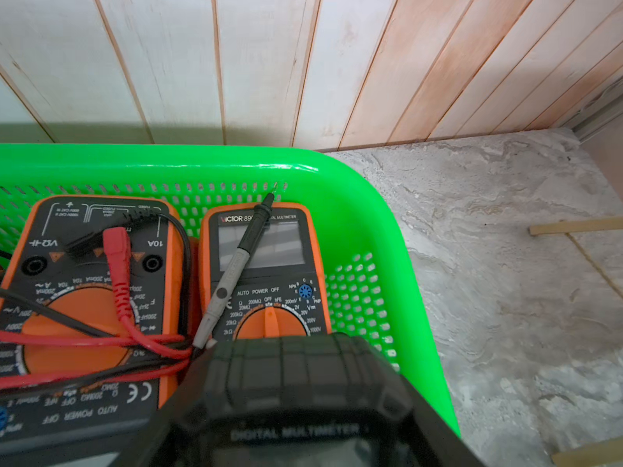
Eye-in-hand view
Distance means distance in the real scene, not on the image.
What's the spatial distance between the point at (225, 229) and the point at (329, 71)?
approx 16.7 cm
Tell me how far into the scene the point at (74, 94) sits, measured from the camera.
The point at (74, 94) sits about 18.7 cm away.
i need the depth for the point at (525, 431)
24.6 cm, roughly.
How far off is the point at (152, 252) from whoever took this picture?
The camera is 13.7 cm from the point at (152, 252).
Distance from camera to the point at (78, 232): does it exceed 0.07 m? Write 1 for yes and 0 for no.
1
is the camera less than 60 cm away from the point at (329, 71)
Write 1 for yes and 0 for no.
1
